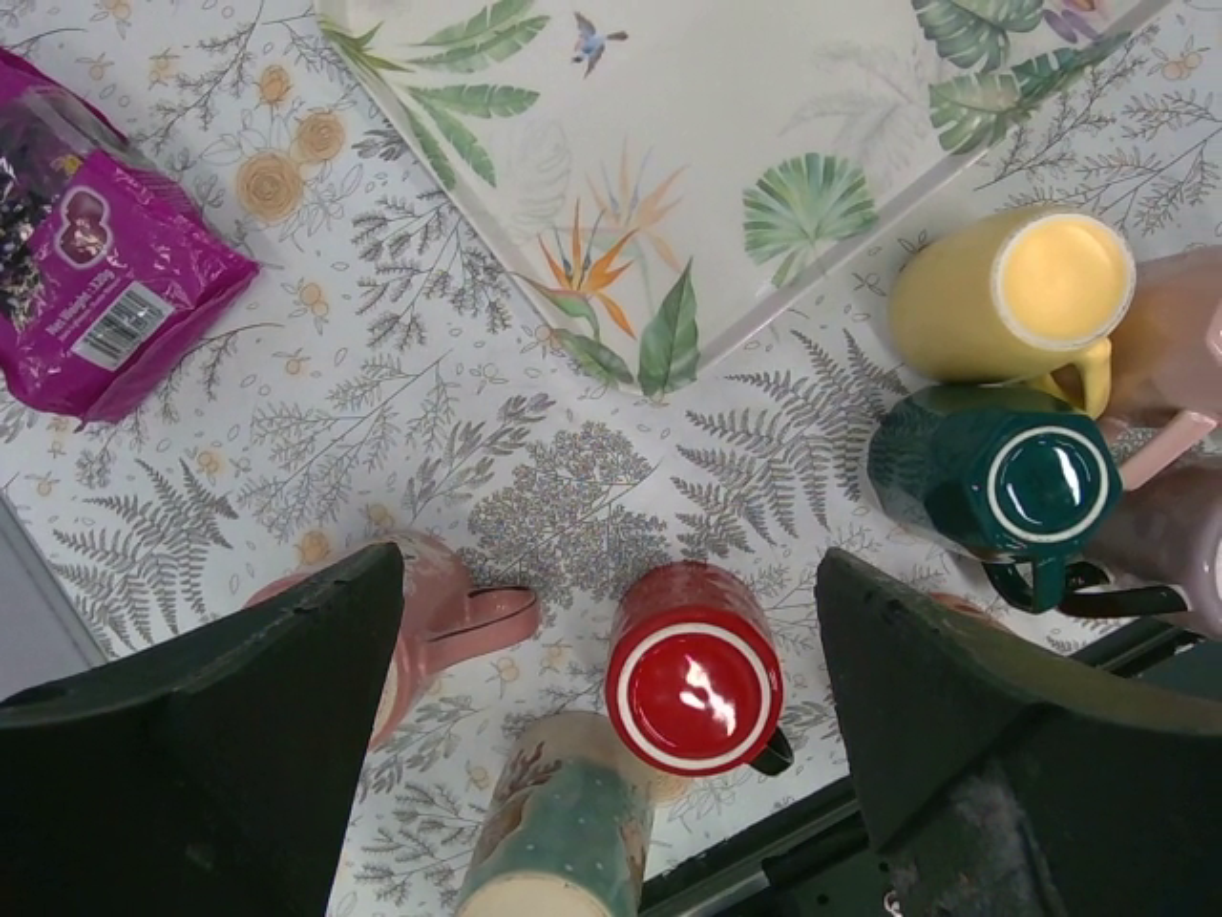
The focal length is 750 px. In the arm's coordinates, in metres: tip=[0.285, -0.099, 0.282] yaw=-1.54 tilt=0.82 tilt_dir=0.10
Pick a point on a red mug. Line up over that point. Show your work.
Red mug: at (694, 688)
Spot straight below the gripper: (646, 476)
Error right in the picture ≈ 0.026 m
Error up in the picture ≈ -0.091 m
Picture right, in the arm's axes = (cos(yaw), sin(yaw)) = (cos(-1.54), sin(-1.54)) = (0.031, -1.000)
Picture up, in the arm's axes = (-sin(yaw), cos(yaw)) = (1.000, 0.031)
Move = error right × picture right + error up × picture up = 0.026 × (0.031, -1.000) + (-0.091) × (1.000, 0.031) = (-0.090, -0.029) m
Goal = tip + move = (0.285, -0.099) + (-0.090, -0.029) = (0.195, -0.128) m
Distance to move = √((-0.090)² + (-0.029)²) = 0.095 m
Already lined up (within 0.02 m)? 0.095 ≥ 0.02, so no
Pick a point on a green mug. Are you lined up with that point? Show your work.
Green mug: at (1003, 472)
Spot straight below the gripper: (646, 476)
Error right in the picture ≈ 0.145 m
Error up in the picture ≈ 0.011 m
Picture right, in the arm's axes = (cos(yaw), sin(yaw)) = (cos(-1.54), sin(-1.54)) = (0.031, -1.000)
Picture up, in the arm's axes = (-sin(yaw), cos(yaw)) = (1.000, 0.031)
Move = error right × picture right + error up × picture up = 0.145 × (0.031, -1.000) + 0.011 × (1.000, 0.031) = (0.015, -0.145) m
Goal = tip + move = (0.285, -0.099) + (0.015, -0.145) = (0.300, -0.244) m
Distance to move = √(0.015² + (-0.145)²) = 0.146 m
Lined up (within 0.02 m)? 0.146 ≥ 0.02, so no
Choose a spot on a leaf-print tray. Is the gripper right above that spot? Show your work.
Leaf-print tray: at (669, 163)
Spot straight below the gripper: (646, 476)
Error right in the picture ≈ 0.010 m
Error up in the picture ≈ 0.169 m
Picture right, in the arm's axes = (cos(yaw), sin(yaw)) = (cos(-1.54), sin(-1.54)) = (0.031, -1.000)
Picture up, in the arm's axes = (-sin(yaw), cos(yaw)) = (1.000, 0.031)
Move = error right × picture right + error up × picture up = 0.010 × (0.031, -1.000) + 0.169 × (1.000, 0.031) = (0.169, -0.005) m
Goal = tip + move = (0.285, -0.099) + (0.169, -0.005) = (0.454, -0.104) m
Distance to move = √(0.169² + (-0.005)²) = 0.169 m
Lined up (within 0.02 m)? 0.169 ≥ 0.02, so no
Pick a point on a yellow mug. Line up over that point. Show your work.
Yellow mug: at (1016, 297)
Spot straight below the gripper: (646, 476)
Error right in the picture ≈ 0.152 m
Error up in the picture ≈ 0.081 m
Picture right, in the arm's axes = (cos(yaw), sin(yaw)) = (cos(-1.54), sin(-1.54)) = (0.031, -1.000)
Picture up, in the arm's axes = (-sin(yaw), cos(yaw)) = (1.000, 0.031)
Move = error right × picture right + error up × picture up = 0.152 × (0.031, -1.000) + 0.081 × (1.000, 0.031) = (0.086, -0.149) m
Goal = tip + move = (0.285, -0.099) + (0.086, -0.149) = (0.371, -0.248) m
Distance to move = √(0.086² + (-0.149)²) = 0.172 m
Already lined up (within 0.02 m)? 0.172 ≥ 0.02, so no
